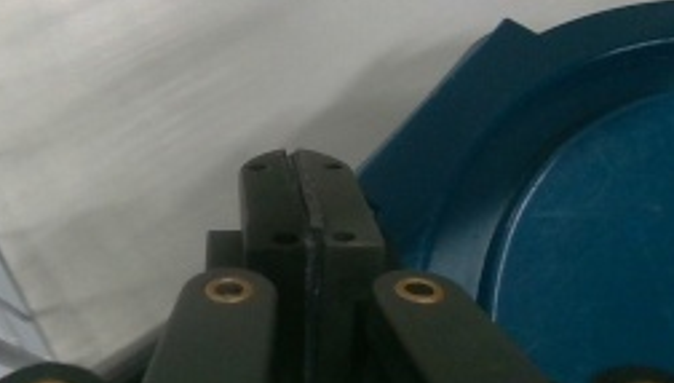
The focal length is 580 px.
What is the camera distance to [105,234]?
0.145m

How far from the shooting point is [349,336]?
8.7cm

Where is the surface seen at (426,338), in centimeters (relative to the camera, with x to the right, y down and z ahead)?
(1.0, 1.8, 7.0)

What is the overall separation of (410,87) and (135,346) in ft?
0.345

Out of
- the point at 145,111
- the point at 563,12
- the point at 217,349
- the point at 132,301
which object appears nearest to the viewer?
the point at 217,349

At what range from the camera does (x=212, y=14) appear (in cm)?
17.9

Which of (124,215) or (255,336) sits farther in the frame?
(124,215)

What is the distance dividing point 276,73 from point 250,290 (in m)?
0.106

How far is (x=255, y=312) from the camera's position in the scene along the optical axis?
0.073m

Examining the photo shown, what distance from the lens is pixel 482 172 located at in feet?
0.425

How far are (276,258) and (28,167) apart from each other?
0.101 meters

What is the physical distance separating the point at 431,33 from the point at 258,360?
0.142 meters

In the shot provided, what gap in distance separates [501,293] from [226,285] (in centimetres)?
6.4

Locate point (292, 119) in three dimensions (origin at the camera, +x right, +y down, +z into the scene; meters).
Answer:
(-0.013, -0.020, 0.166)

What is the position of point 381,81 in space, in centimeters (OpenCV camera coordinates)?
(1.2, -3.2, 17.4)

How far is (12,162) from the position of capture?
151 millimetres

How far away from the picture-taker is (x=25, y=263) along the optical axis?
0.139 m

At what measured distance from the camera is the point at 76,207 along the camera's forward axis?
0.147 metres

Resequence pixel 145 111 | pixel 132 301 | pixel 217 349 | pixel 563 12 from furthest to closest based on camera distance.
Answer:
pixel 563 12 > pixel 145 111 > pixel 132 301 > pixel 217 349

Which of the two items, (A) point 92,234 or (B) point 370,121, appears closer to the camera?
(A) point 92,234

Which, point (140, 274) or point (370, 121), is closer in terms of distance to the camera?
point (140, 274)

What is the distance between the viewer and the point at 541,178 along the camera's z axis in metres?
0.134

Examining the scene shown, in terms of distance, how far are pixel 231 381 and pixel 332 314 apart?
0.094 feet
